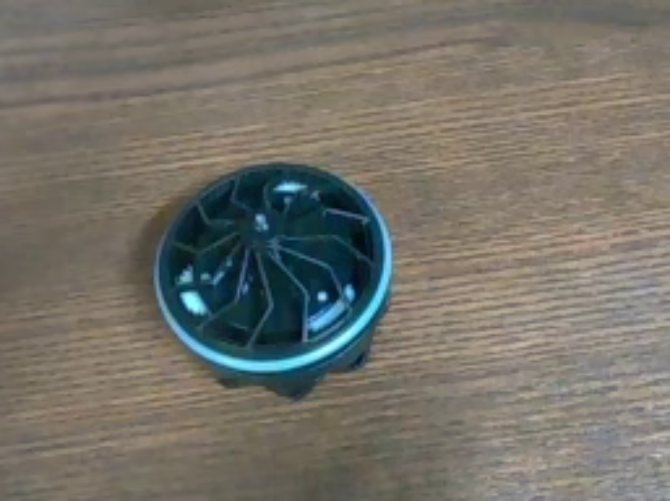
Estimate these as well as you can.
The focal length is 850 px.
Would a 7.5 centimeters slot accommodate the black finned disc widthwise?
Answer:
Yes.
